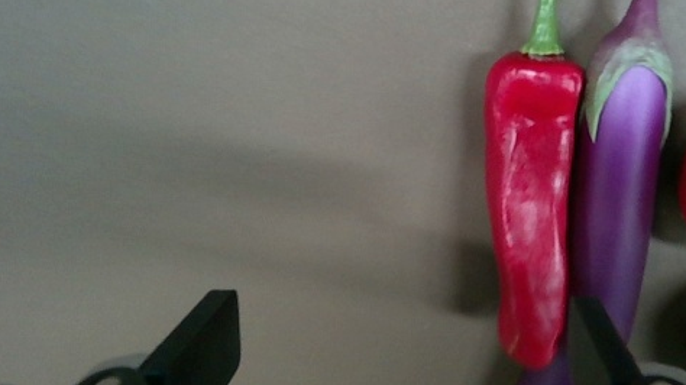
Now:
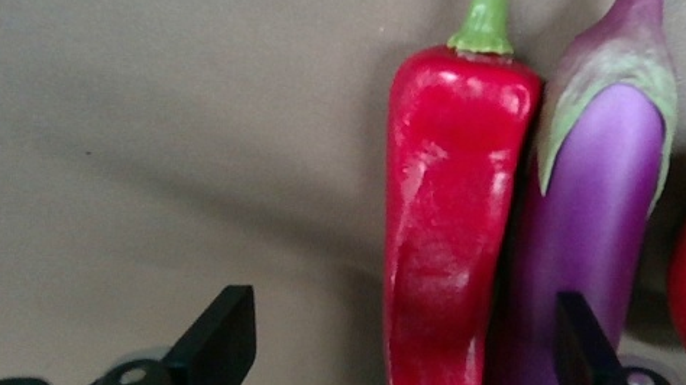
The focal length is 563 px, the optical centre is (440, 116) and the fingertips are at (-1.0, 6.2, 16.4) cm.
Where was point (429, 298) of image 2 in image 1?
[527, 216]
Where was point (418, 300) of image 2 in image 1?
[520, 218]
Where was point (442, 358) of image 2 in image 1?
[539, 254]
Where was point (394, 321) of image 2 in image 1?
[504, 235]
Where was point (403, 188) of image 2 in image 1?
[502, 147]
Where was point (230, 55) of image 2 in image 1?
[367, 72]
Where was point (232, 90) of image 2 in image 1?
[369, 95]
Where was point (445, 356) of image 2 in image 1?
[541, 253]
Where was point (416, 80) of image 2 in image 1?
[505, 76]
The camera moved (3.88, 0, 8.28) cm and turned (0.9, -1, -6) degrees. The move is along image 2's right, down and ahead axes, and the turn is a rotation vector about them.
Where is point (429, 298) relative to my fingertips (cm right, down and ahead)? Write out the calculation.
In image 1: (527, 216)
Lens distortion: small
Without the rotation = (527, 216) rotated by (-0.9, 1, 6) degrees = (526, 235)
Shift in x = 526 - 429 = 97 px
Pixels from centre = 526 - 440 = 86 px
Depth = (focal length * move right - pixels from centre * move ahead) / shift = (563 * 3.88 - 86 * 8.28) / 97 = (2184.44 - 712.08) / 97 = 1472.36 / 97 = 15.2 cm
Right of the camera = (x - centre x) * depth / focal length = (429 - 440) * 15.2 / 563 = -0.3 cm
Down from the camera = (y - centre y) * depth / focal length = (298 - 116) * 15.2 / 563 = 4.9 cm
Offset = (right, down, depth) - fingertips = (-0.3, 4.9, 15.2) - (-1.0, 6.2, 16.4) = (0.7, -1.3, -1.2) cm
Between the fingers? maybe
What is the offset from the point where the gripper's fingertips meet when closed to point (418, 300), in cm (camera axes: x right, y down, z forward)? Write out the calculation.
In image 1: (520, 218)
Lens distortion: small
Without the rotation = (520, 218) rotated by (-0.9, 1, 6) degrees = (519, 236)
Shift in x = 519 - 418 = 101 px
Pixels from centre = 519 - 440 = 79 px
Depth = (focal length * move right - pixels from centre * move ahead) / shift = (563 * 3.88 - 79 * 8.28) / 101 = (2184.44 - 654.12) / 101 = 1530.32 / 101 = 15.2 cm
Right of the camera = (x - centre x) * depth / focal length = (418 - 440) * 15.2 / 563 = -0.6 cm
Down from the camera = (y - centre y) * depth / focal length = (300 - 116) * 15.2 / 563 = 5.0 cm
Offset = (right, down, depth) - fingertips = (-0.6, 5.0, 15.2) - (-1.0, 6.2, 16.4) = (0.4, -1.2, -1.2) cm
Between the fingers? maybe
